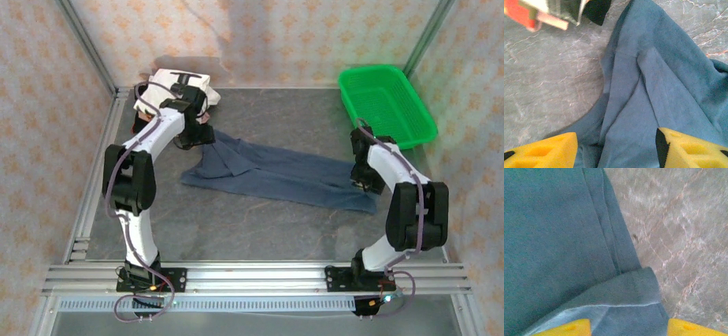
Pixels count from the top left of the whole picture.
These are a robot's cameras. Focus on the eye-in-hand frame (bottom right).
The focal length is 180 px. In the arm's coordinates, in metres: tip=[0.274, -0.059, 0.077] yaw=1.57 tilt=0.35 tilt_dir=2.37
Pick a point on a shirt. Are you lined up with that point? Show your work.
Shirt: pixel (627, 325)
Spot straight below the gripper: (612, 289)
Offset right in the picture ~ 0.014 m
Offset up in the picture ~ -0.039 m
Picture right, in the arm's axes = (cos(yaw), sin(yaw)) = (cos(1.57), sin(1.57)) = (0.001, 1.000)
Picture up, in the arm's axes = (-sin(yaw), cos(yaw)) = (-1.000, 0.001)
Move = offset right * picture right + offset up * picture up = 0.014 * (0.001, 1.000) + (-0.039) * (-1.000, 0.001) = (0.039, 0.014) m
Goal = tip + move = (0.274, -0.059) + (0.039, 0.014) = (0.313, -0.045) m
Length of the move = sqrt(0.039**2 + 0.014**2) = 0.041 m
Lined up (within 0.02 m)? 0.041 >= 0.02, so no
